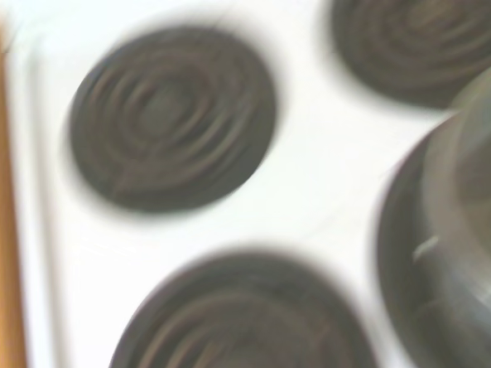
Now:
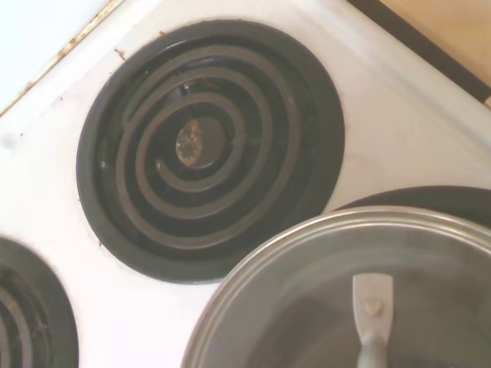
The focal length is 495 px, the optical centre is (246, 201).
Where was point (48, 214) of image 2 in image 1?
[286, 25]
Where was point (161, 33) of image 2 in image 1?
out of view
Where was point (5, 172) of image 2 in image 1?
out of view
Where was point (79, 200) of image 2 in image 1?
[315, 24]
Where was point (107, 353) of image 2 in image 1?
[307, 132]
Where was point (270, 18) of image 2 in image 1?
out of view
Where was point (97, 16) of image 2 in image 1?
out of view
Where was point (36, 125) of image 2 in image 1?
out of view
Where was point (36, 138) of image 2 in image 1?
out of view
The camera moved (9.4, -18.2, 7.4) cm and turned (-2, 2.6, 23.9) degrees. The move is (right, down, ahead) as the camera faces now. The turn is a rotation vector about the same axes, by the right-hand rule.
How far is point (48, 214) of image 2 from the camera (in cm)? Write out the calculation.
In image 1: (286, 25)
Lens distortion: small
Corrected for the turn = (286, 25) rotated by (2, -2.6, -23.9) degrees = (185, 9)
Disparity in y = 9 - 214 = -205 px
Pixels from centre = 9 - 201 = -192 px
Depth = (focal length · move down - pixels from centre · move ahead) / disparity = (495 · (-18.2) - (-192) · 7.4) / (-205) = (-9009 - (-1420.8)) / (-205) = -7588.2 / (-205) = 37.0 cm
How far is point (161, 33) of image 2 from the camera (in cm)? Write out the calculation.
In image 1: out of view, so can't triangulate
Depth by eye ≈ 38.7 cm
